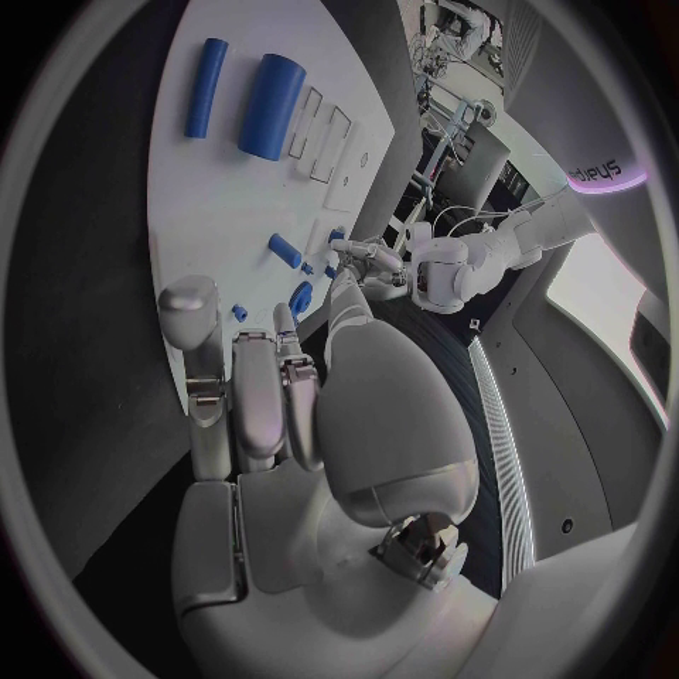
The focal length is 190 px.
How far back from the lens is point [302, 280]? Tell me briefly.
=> Point [302, 280] sits 33.4 centimetres from the camera.
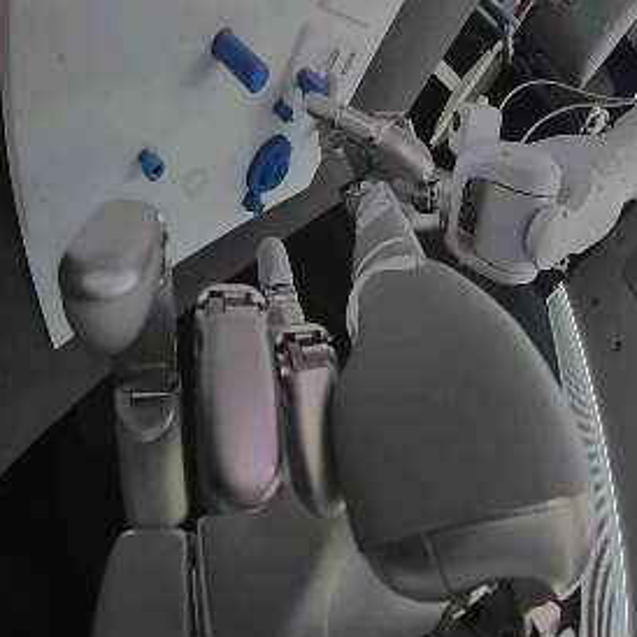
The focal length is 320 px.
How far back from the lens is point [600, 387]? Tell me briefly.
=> Point [600, 387] sits 147.5 centimetres from the camera.
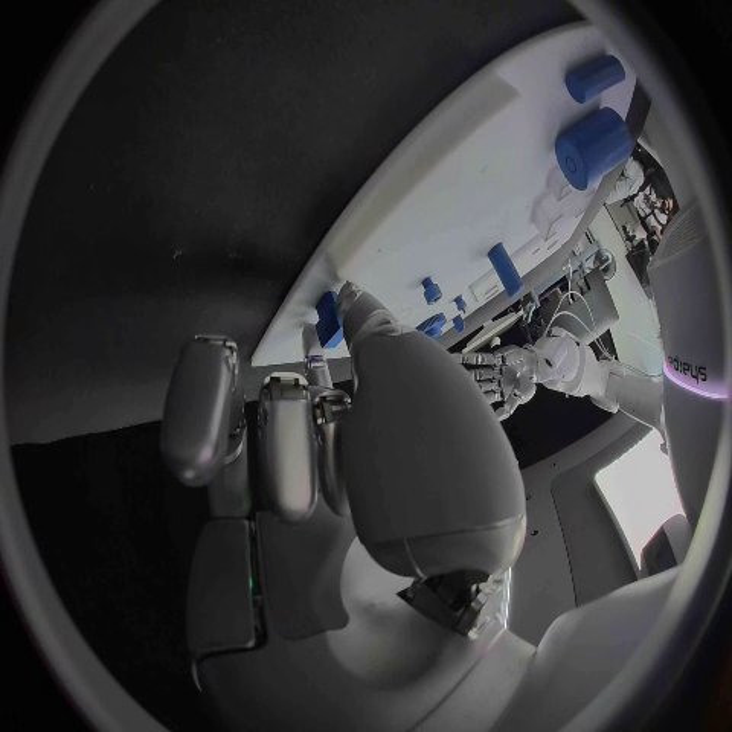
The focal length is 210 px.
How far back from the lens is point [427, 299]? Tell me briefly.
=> Point [427, 299] sits 14.1 centimetres from the camera.
